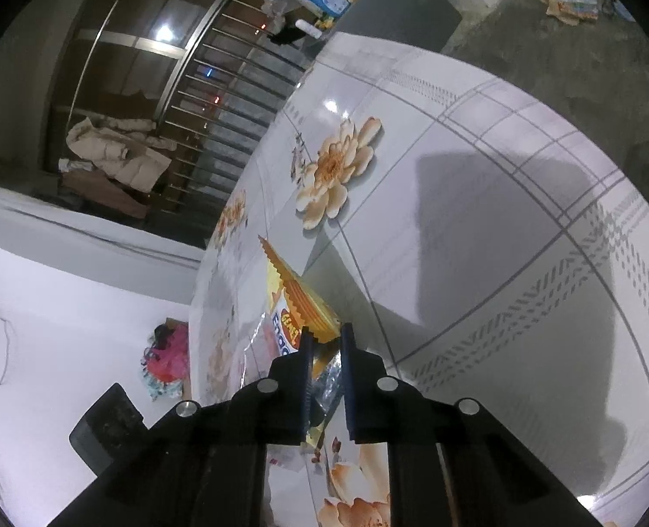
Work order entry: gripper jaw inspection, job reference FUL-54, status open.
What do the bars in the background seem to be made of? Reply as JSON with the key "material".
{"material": "metal"}

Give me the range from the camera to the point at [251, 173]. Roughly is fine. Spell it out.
forty-two centimetres

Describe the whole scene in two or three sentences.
A dark gripper reaches over a table with a pale, flower-patterned covering, where a shiny yellow packet sits between its jaws. Beyond the table there are metal bars with beige and brown cloth beside them, a pale wall or floor area, and a small pink bundle off to the side. The view is tilted, and a large shadow falls across the table.

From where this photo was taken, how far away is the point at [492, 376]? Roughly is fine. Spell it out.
eight centimetres

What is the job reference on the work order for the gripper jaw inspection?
FUL-54

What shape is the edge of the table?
The table has a curved, rounded edge.

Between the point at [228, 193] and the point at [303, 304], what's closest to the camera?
the point at [303, 304]

